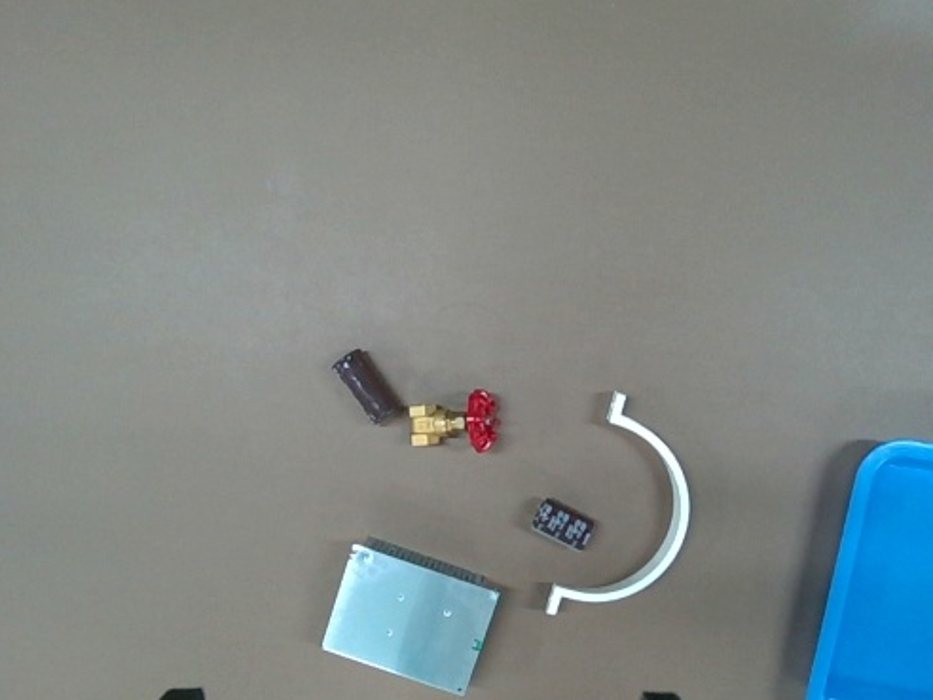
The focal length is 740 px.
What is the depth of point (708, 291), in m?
0.617
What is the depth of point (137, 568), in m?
0.670
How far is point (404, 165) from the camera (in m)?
0.617
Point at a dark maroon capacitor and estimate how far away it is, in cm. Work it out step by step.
Location: (355, 368)
Edge pixels: (346, 354), (389, 417)
Apparent size = √((389 − 346)² + (417 − 354)²) = 76 px
Physical size ≈ 6.3 cm
Depth = focal length × physical size ÷ apparent size = 740 × 6.3 ÷ 76 = 61.3 cm
